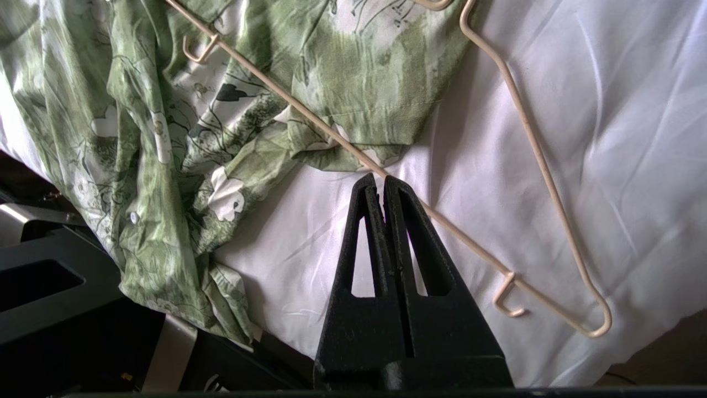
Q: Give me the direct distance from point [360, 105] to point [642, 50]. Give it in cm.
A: 15 cm
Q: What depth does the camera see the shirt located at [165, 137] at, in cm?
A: 30 cm
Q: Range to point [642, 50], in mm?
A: 175 mm
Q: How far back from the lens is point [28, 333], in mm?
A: 339 mm
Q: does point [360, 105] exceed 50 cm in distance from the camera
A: no
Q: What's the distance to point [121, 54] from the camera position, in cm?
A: 30 cm
